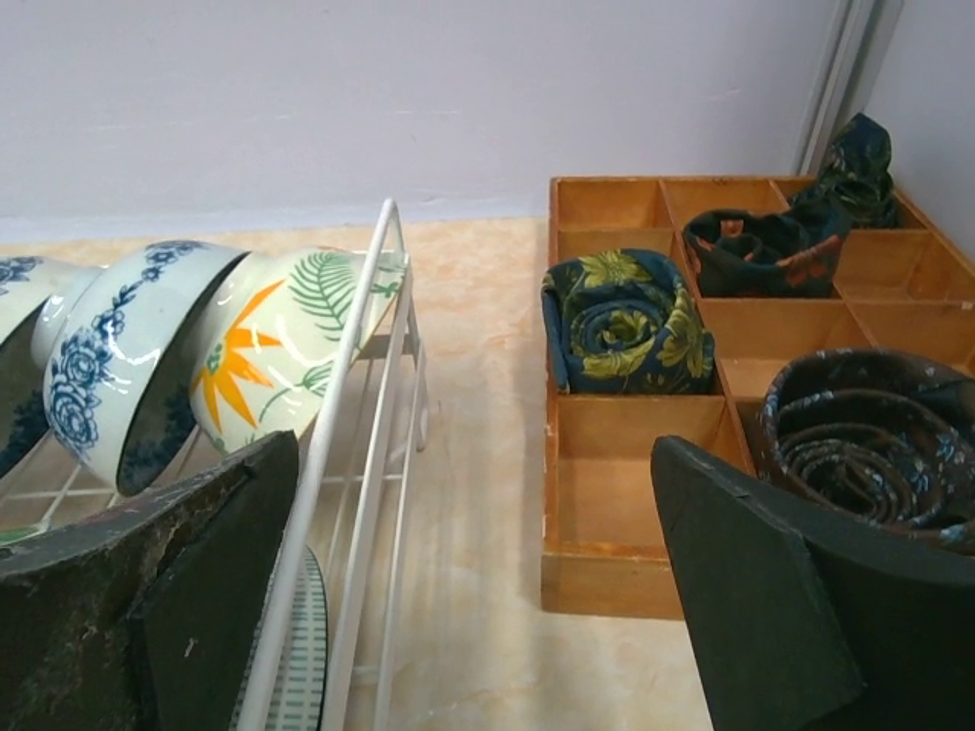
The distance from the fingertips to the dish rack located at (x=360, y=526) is 4.7 centimeters.
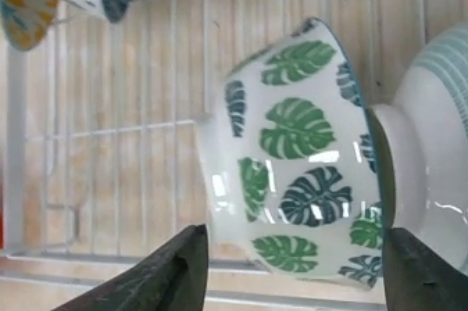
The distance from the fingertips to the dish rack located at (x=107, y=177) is 32.4 centimeters.
